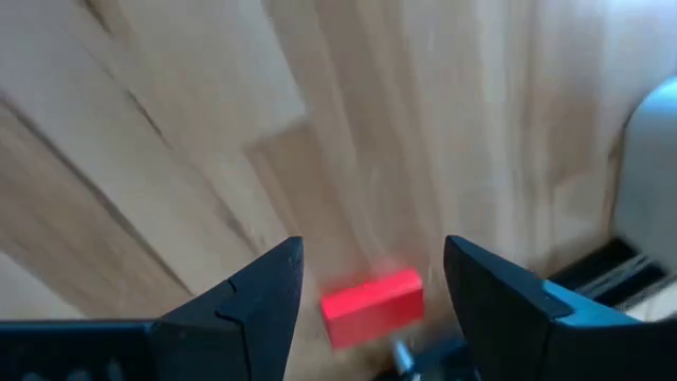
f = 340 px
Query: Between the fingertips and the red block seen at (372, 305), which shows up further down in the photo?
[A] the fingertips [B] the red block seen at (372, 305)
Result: B
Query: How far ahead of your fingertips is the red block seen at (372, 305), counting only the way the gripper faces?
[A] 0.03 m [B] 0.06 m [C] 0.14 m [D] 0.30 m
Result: B
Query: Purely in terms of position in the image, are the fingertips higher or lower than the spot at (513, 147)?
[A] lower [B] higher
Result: A
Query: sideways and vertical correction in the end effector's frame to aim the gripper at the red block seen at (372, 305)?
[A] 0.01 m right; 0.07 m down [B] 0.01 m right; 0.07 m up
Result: A
